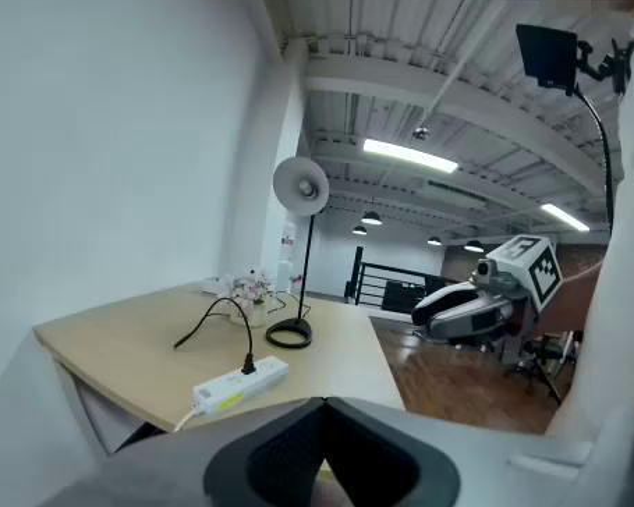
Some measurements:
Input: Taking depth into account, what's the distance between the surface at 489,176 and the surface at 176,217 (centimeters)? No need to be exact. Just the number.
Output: 417
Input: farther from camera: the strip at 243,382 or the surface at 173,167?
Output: surface at 173,167
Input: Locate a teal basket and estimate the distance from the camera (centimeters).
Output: teal basket not visible
